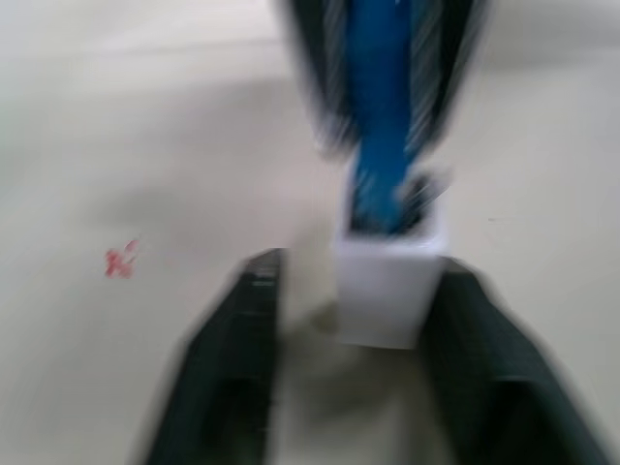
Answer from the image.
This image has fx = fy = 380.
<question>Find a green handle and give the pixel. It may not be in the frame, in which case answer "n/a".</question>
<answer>n/a</answer>
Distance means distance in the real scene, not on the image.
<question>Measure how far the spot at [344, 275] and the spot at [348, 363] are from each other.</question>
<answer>2.2 centimetres</answer>
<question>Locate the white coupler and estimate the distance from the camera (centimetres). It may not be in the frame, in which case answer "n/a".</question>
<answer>[387, 281], 7.7 centimetres</answer>
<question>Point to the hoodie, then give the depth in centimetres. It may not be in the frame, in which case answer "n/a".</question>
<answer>n/a</answer>
